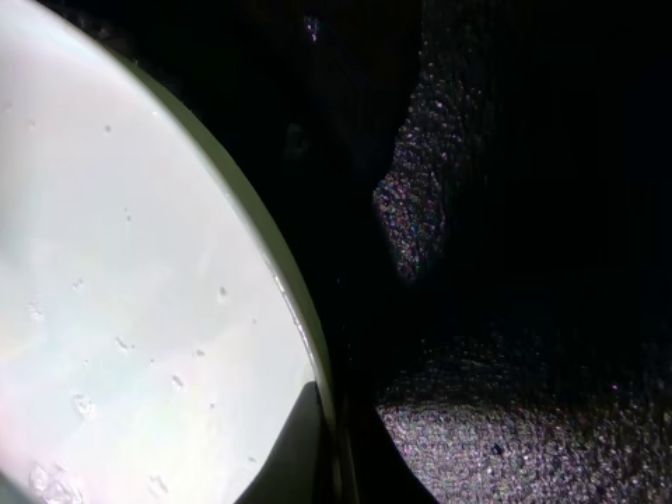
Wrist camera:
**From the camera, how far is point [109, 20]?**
99 mm

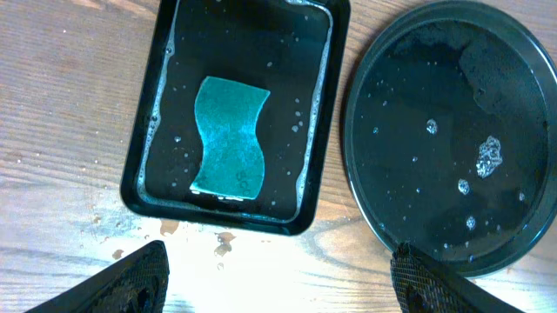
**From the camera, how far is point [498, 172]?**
391 mm

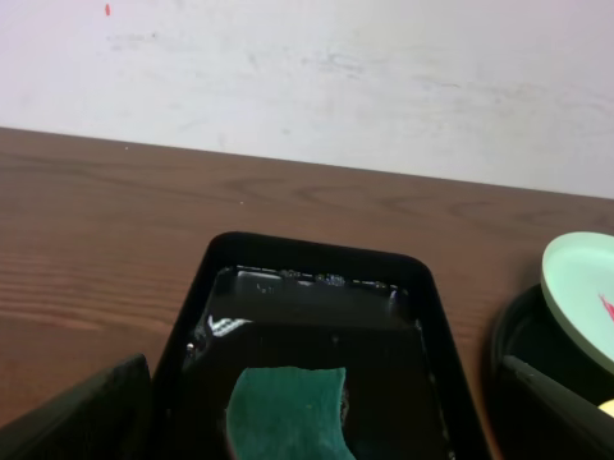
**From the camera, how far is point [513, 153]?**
598 mm

